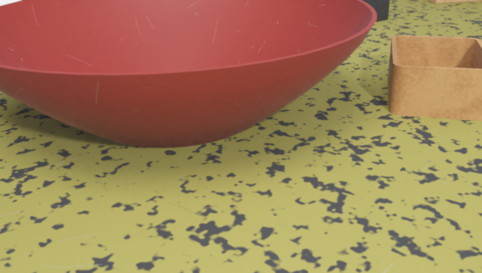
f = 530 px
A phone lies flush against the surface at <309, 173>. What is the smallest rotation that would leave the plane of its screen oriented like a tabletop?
0°
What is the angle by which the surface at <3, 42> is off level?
47°
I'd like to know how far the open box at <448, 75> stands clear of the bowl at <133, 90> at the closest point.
2.7 cm
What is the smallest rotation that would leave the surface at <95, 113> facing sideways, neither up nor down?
44°
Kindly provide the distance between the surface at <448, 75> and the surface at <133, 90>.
17.7 cm
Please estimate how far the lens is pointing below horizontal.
25°
